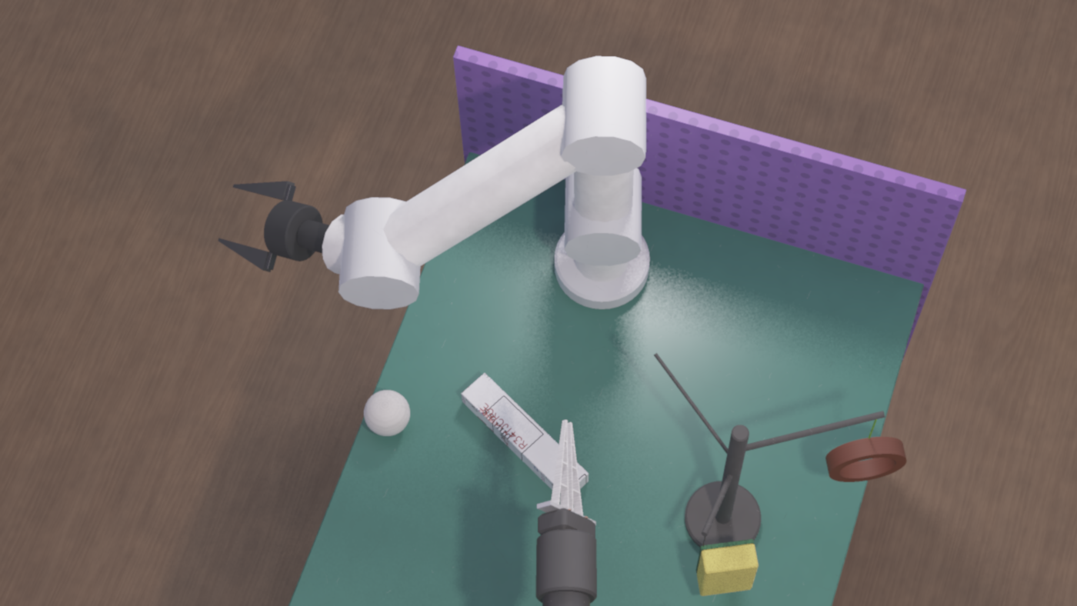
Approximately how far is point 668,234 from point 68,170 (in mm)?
1496

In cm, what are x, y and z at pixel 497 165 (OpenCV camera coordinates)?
(-5.4, -18.0, 266.3)

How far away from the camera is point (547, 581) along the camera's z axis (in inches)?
96.54

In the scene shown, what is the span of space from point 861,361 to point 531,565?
0.578 meters

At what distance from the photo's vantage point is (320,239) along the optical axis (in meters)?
2.808

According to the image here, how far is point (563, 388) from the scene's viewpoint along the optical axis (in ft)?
9.795

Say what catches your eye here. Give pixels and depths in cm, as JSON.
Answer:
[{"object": "ball", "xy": [387, 413], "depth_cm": 290.5}, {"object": "sponge", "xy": [726, 567], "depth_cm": 268.9}]

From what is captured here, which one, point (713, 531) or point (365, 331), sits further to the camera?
point (365, 331)

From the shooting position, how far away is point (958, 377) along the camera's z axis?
150.75 inches

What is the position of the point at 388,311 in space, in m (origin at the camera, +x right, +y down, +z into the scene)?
(-0.290, 0.017, 3.906)

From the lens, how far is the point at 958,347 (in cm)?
385.4

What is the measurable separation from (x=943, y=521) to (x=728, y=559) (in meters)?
1.132

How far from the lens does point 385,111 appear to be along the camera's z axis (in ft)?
13.413

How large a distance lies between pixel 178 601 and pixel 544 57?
1.317m

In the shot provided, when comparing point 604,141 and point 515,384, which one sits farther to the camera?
point 515,384

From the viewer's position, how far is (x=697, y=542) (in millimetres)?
2873

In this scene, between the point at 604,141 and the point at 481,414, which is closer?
the point at 604,141

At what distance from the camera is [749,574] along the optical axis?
2.718 meters
